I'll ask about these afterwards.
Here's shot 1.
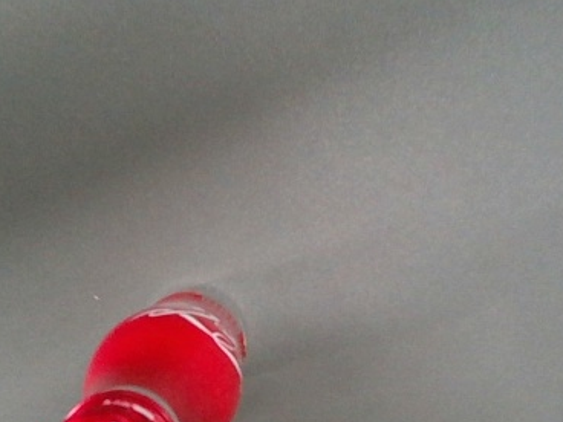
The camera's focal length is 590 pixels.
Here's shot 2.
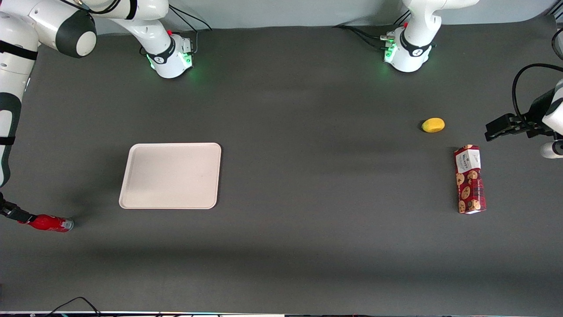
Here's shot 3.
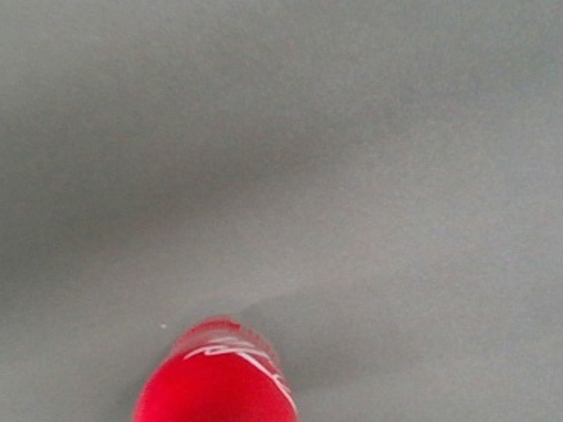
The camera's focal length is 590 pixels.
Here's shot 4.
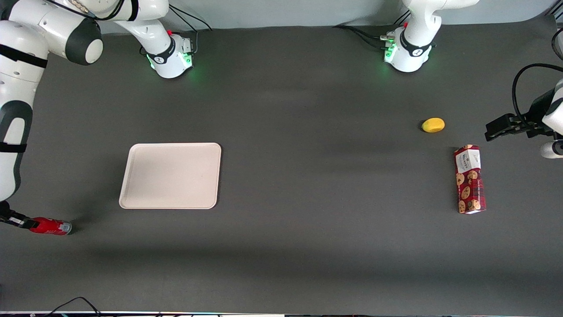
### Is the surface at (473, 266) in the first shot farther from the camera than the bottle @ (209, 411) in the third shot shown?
yes

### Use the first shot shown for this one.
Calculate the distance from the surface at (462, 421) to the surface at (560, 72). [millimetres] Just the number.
185

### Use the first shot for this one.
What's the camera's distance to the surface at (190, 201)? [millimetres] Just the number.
302

